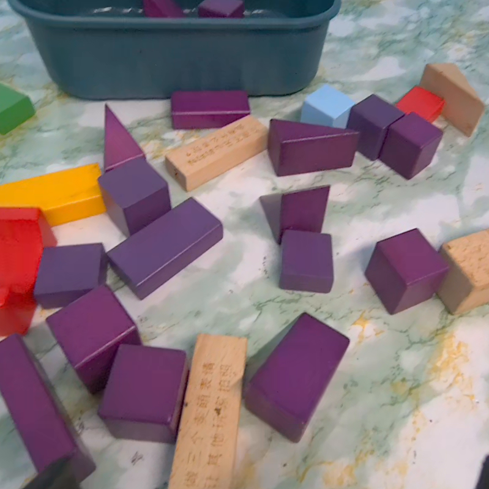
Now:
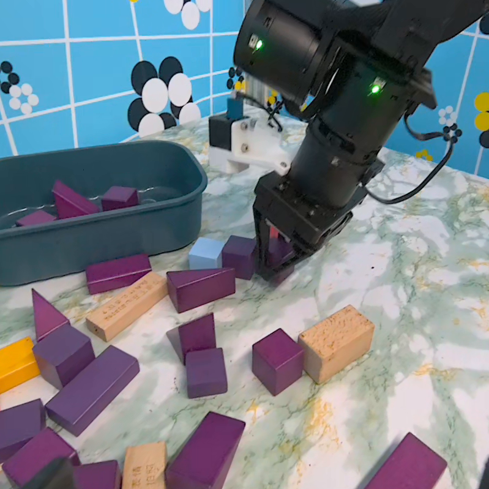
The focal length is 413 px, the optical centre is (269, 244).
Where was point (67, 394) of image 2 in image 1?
[133, 245]
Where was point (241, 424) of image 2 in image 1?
[344, 340]
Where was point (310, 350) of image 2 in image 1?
[457, 270]
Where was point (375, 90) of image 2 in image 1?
moved
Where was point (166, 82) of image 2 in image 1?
out of view
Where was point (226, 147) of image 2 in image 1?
moved
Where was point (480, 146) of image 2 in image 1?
out of view
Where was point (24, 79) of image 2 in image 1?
out of view
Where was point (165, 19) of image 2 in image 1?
out of view
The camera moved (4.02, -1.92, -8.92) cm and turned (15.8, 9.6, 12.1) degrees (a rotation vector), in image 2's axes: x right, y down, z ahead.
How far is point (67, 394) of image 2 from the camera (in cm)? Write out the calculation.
Same point in image 1: (133, 245)
Lens distortion: small, but non-square pixels can throw off triangulation
Estimated depth: about 29.1 cm
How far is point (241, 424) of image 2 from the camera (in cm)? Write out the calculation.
Same point in image 1: (344, 340)
Lens distortion: small, but non-square pixels can throw off triangulation
Estimated depth: about 28.7 cm
